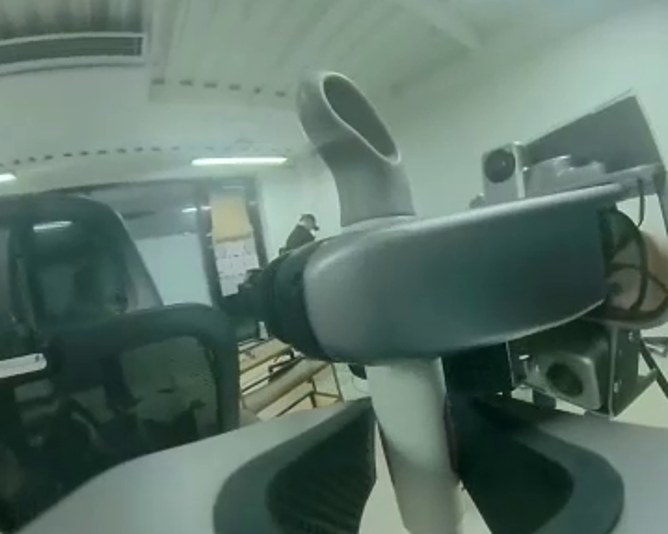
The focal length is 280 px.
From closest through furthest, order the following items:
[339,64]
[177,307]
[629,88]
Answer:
1. [177,307]
2. [629,88]
3. [339,64]

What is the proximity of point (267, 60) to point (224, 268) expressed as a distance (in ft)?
9.83

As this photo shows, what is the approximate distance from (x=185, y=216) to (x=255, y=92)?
2.21 m

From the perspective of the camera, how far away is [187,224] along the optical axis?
162.50 inches

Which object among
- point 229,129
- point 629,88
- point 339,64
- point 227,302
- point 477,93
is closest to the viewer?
point 629,88

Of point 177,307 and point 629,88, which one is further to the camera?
point 629,88

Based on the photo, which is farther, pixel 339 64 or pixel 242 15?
pixel 339 64

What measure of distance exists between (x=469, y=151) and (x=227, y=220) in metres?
3.61

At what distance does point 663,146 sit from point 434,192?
2.02 metres

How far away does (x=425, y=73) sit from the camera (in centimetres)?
242.2

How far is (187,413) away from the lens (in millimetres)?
379

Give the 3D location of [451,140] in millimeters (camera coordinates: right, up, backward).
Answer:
(1063, 1216, -2338)

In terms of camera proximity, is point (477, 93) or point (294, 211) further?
point (294, 211)

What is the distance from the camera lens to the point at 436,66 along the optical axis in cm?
229.2

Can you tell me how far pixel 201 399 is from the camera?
38.4 centimetres

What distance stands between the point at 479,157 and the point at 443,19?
119.6 cm

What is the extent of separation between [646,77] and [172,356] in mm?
2601

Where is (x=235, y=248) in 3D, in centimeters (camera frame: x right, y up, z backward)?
(-153.7, 27.8, -445.2)

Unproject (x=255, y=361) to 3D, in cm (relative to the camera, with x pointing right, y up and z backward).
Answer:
(-40.4, -47.4, -142.5)

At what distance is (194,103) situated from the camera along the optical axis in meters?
2.44

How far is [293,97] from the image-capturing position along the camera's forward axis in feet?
9.62

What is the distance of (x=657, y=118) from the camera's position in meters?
0.88

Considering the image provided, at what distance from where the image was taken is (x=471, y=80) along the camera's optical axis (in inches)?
79.31
